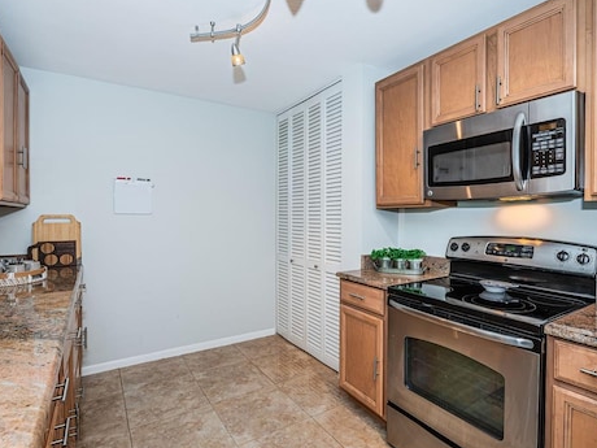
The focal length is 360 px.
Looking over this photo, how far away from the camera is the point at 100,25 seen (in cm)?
208

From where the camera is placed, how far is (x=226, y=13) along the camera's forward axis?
1952mm

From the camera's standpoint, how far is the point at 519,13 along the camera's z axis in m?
1.79

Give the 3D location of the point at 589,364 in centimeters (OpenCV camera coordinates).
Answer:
(101, 49, 121)

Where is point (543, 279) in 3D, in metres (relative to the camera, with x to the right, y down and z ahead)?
(1.30, 0.30, 1.87)

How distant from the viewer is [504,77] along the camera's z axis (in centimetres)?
178

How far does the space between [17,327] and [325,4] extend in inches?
78.0

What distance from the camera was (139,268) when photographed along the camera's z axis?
3.09 metres

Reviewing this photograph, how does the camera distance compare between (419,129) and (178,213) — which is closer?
(419,129)

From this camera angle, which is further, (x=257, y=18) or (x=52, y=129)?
(x=52, y=129)

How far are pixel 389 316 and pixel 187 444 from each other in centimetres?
136

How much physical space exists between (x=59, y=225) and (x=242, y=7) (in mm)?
2076

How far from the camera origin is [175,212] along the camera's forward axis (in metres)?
3.25

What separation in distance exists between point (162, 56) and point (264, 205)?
1.68 m

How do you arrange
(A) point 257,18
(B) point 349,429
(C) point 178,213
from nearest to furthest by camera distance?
1. (A) point 257,18
2. (B) point 349,429
3. (C) point 178,213

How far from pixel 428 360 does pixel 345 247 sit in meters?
1.09

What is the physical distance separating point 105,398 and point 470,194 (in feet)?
9.00

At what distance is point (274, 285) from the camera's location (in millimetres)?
3794

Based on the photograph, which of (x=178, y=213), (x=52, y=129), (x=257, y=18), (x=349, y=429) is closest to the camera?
(x=257, y=18)

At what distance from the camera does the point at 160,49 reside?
2.37 meters

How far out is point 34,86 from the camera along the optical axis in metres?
2.70

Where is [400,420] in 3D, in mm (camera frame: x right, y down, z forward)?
(552, 1061, 1910)

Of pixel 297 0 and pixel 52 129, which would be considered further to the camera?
pixel 52 129
